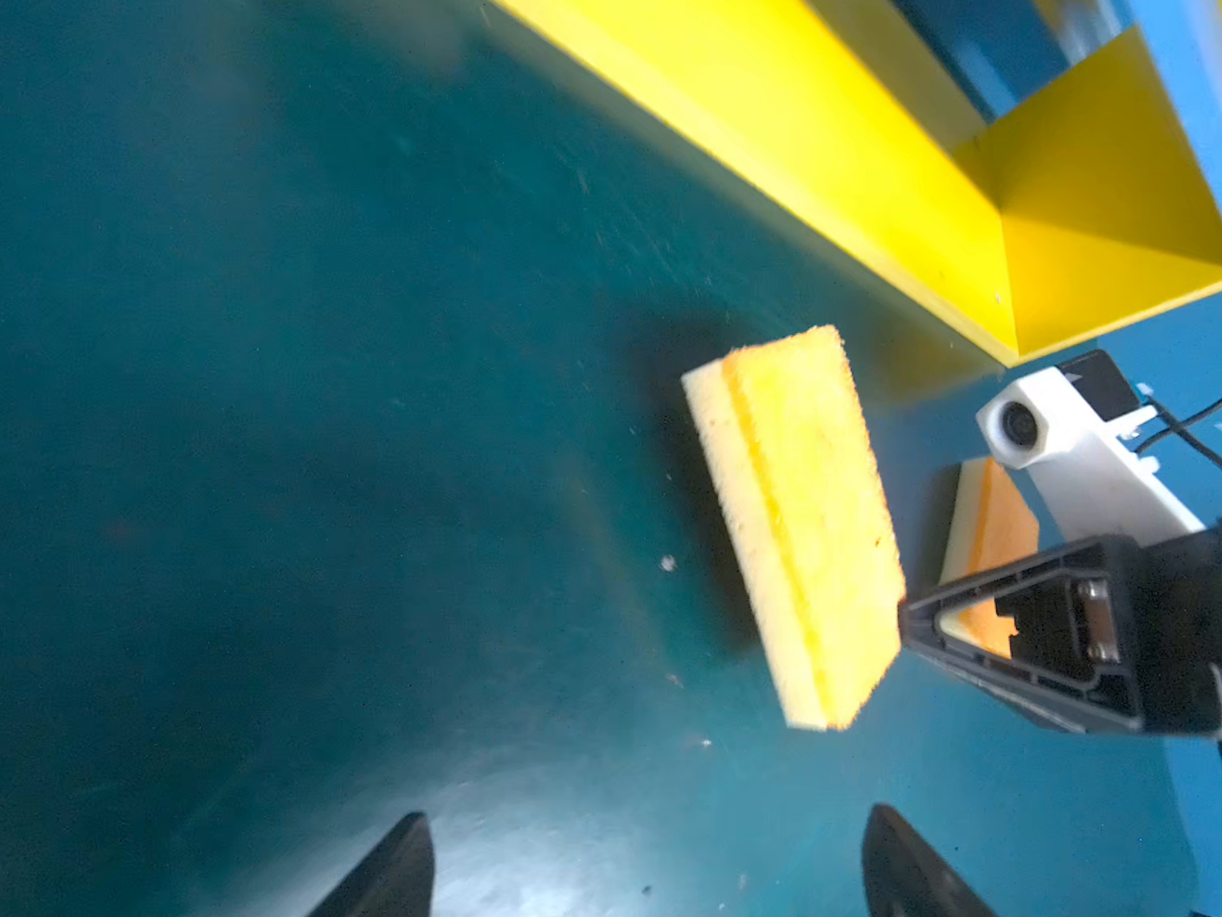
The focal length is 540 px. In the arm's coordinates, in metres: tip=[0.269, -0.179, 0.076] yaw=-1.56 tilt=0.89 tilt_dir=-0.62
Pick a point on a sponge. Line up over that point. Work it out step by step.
Sponge: at (774, 398)
Going straight down, the gripper lands at: (491, 754)
Offset right in the picture: about 0.070 m
Offset up in the picture: about 0.099 m
Picture right, in the arm's axes = (cos(yaw), sin(yaw)) = (cos(-1.56), sin(-1.56)) = (0.011, -1.000)
Picture up, in the arm's axes = (-sin(yaw), cos(yaw)) = (1.000, 0.011)
Move = offset right * picture right + offset up * picture up = 0.070 * (0.011, -1.000) + 0.099 * (1.000, 0.011) = (0.100, -0.069) m
New position = tip + move = (0.269, -0.179) + (0.100, -0.069) = (0.369, -0.248) m
Length of the move = sqrt(0.100^2 + (-0.069)^2) = 0.121 m
Lined up to begin with (within 0.02 m)? 0.121 >= 0.02, so no
